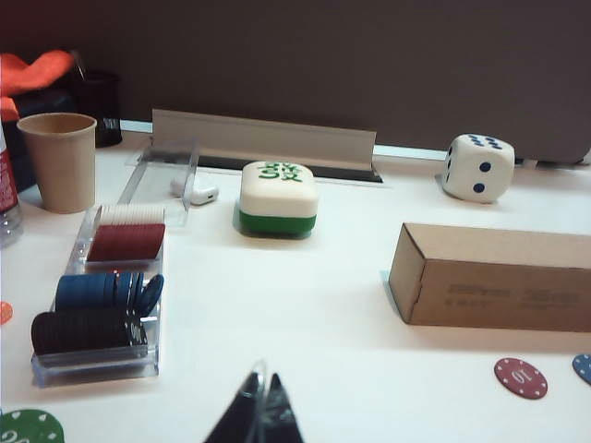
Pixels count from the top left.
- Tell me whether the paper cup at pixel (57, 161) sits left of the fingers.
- Yes
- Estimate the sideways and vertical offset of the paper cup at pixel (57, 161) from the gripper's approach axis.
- 246 mm to the left; 76 mm down
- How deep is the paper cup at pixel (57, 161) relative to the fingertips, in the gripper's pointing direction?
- 341 mm
